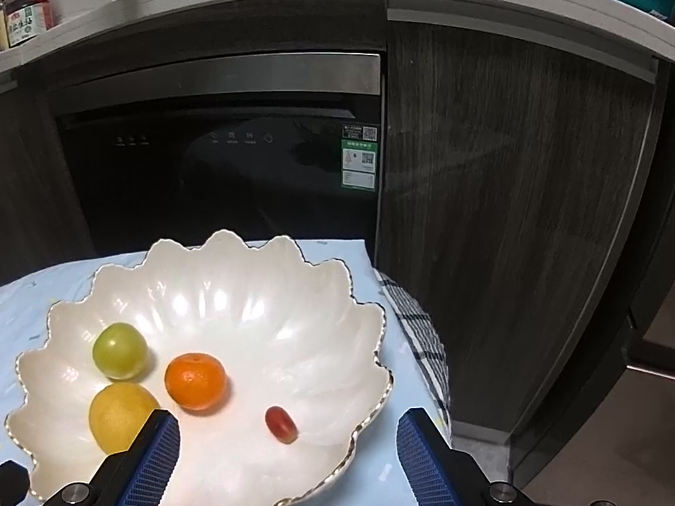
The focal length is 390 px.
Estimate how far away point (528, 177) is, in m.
0.368
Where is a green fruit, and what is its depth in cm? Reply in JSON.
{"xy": [118, 350], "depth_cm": 29.3}
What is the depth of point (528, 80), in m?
0.297
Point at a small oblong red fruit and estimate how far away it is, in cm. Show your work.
Location: (280, 422)
Edge pixels: (268, 408), (294, 441)
Apparent span = √((294 - 268)² + (441 - 408)²) = 42 px
Real span ≈ 3.0 cm
Depth = focal length × real span / apparent span = 390 × 3.0 / 42 = 27.9 cm
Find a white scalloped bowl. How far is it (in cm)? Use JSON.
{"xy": [294, 342], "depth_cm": 32.8}
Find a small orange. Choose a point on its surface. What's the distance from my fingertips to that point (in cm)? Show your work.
Where the fingertips would meet: pixel (291, 418), depth ≈ 12.9 cm
Small orange: pixel (195, 376), depth ≈ 27.2 cm
Ahead = object depth - fingertip depth = 27.2 - 12.9 = 14.3 cm
Right of the fingertips ≈ -6.7 cm
Down from the fingertips ≈ 1.1 cm
Total distance = √(ahead² + right² + down²) = √(14.3² + (-6.7)² + 1.1²) = 15.8 cm
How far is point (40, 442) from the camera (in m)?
0.227
